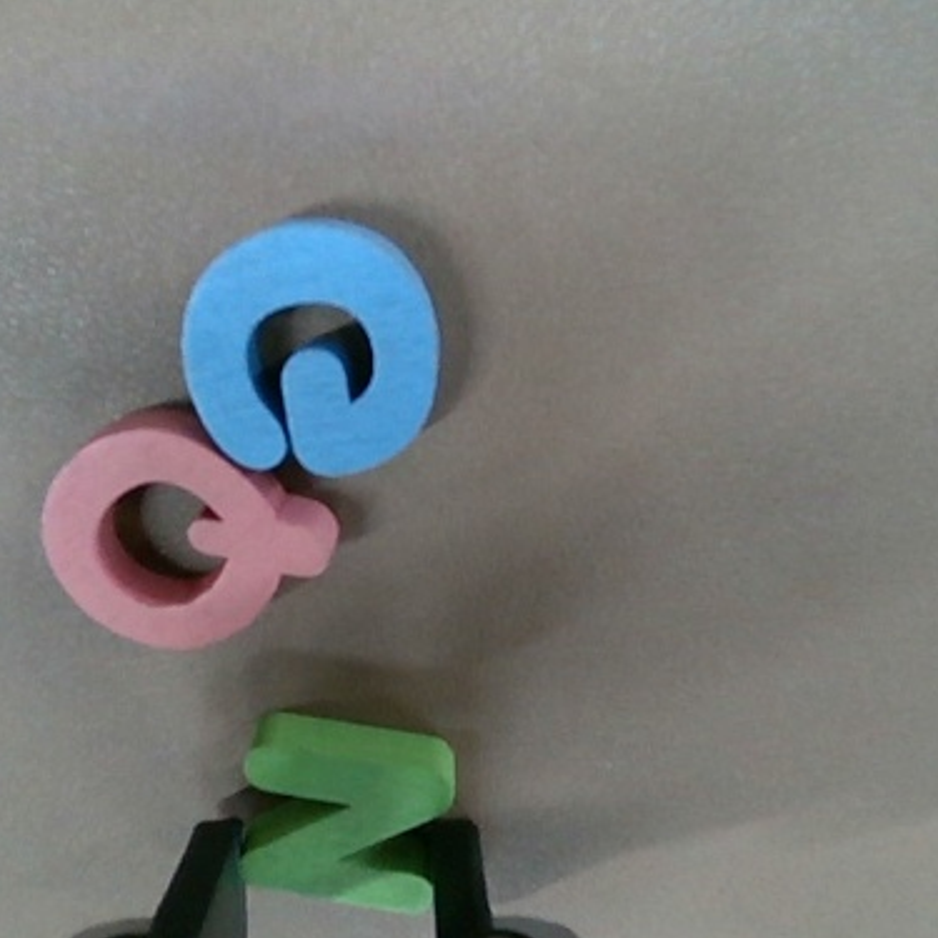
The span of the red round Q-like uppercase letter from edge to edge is 3 cm.
